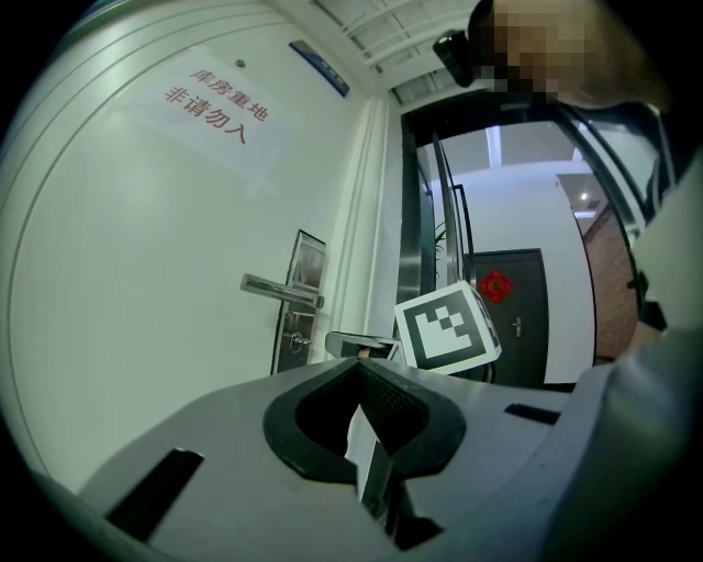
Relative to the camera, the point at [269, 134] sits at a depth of 25cm.
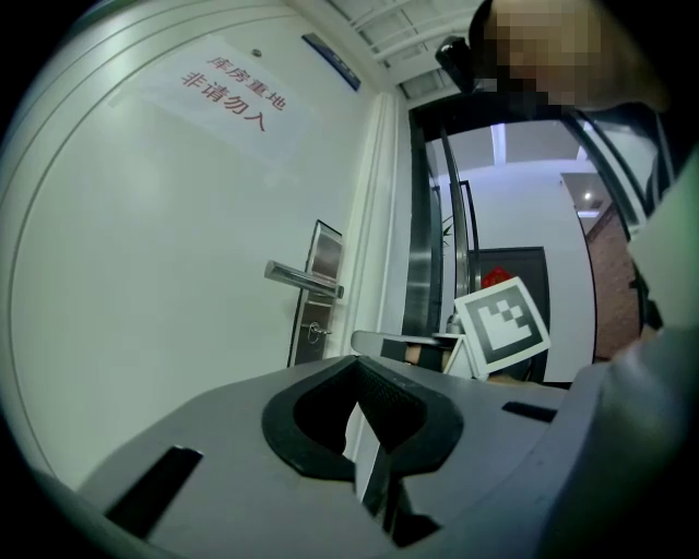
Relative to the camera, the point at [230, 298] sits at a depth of 19cm.
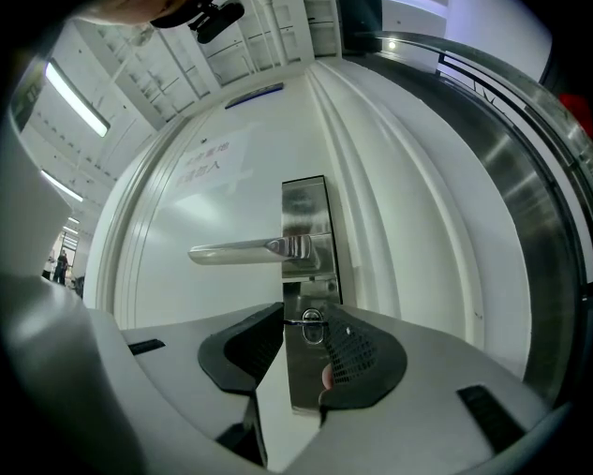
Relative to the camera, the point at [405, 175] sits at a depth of 13cm.
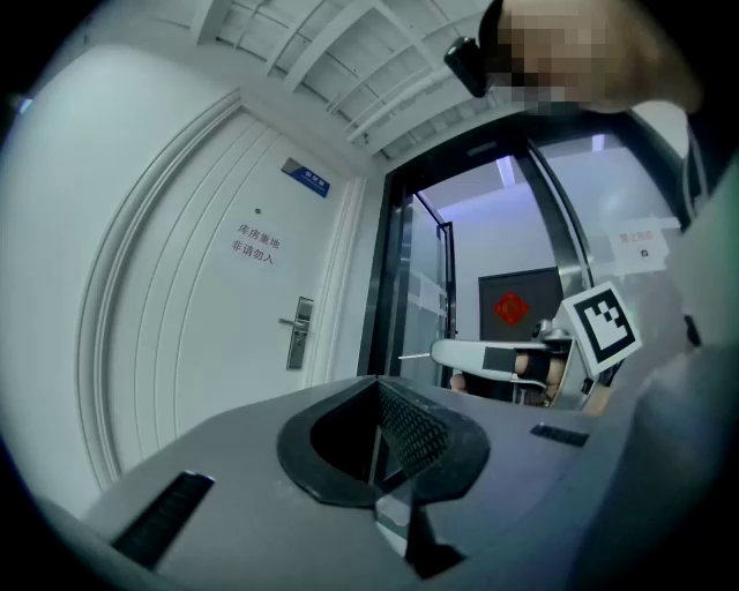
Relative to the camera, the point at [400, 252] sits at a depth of 109cm.
